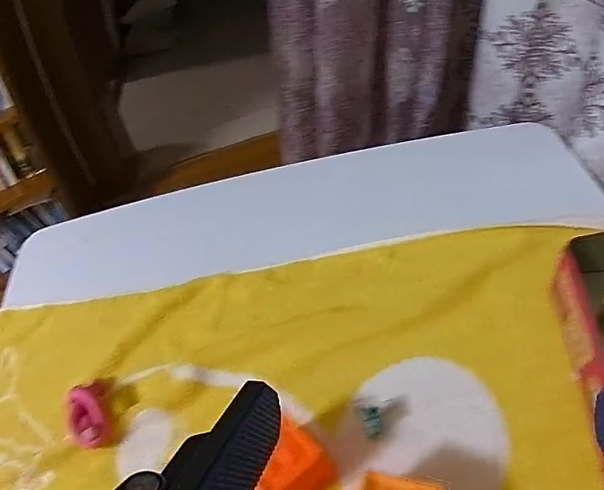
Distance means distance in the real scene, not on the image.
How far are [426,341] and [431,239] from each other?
0.363 feet

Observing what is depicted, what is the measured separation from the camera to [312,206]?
500 mm

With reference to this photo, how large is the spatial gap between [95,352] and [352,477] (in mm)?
288

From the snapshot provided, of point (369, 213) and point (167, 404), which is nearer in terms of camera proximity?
point (167, 404)

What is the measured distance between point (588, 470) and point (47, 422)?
1.604 feet

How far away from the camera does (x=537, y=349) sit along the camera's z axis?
33.7 centimetres

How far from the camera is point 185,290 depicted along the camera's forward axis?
46.8 cm

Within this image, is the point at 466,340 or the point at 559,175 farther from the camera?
the point at 559,175

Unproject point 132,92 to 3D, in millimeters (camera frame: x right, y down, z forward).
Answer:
(-910, -759, 2261)

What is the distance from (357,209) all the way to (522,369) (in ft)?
0.767

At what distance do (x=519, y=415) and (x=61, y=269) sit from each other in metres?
0.518

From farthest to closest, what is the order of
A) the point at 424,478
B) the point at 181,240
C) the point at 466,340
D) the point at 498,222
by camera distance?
the point at 181,240
the point at 498,222
the point at 466,340
the point at 424,478

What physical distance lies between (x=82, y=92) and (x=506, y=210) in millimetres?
1323

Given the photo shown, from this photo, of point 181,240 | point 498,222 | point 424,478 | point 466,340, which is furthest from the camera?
point 181,240

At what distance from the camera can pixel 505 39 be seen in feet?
1.756

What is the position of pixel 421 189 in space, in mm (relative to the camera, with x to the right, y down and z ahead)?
(125, -60, 486)

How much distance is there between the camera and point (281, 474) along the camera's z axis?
0.294 metres

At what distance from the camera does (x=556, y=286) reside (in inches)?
13.98

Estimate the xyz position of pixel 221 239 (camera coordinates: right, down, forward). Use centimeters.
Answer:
(-8.5, -0.6, 49.7)

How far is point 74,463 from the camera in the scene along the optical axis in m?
0.375

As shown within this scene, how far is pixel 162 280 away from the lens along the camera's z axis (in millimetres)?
478

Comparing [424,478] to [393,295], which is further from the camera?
[393,295]

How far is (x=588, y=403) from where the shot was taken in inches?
11.57
